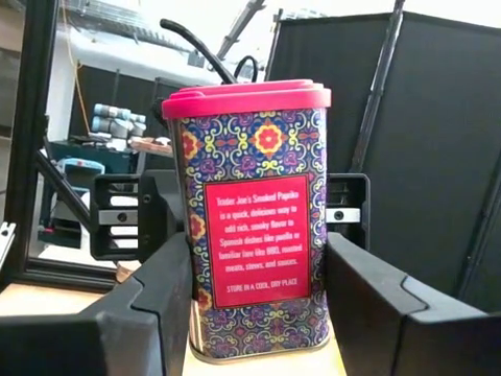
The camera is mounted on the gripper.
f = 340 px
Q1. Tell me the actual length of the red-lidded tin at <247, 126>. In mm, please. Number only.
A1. 78

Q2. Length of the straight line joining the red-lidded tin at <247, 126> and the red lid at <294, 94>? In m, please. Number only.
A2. 0.015

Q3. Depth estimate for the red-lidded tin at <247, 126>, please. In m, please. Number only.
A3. 0.089

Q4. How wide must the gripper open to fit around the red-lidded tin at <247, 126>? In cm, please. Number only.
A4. 3.8

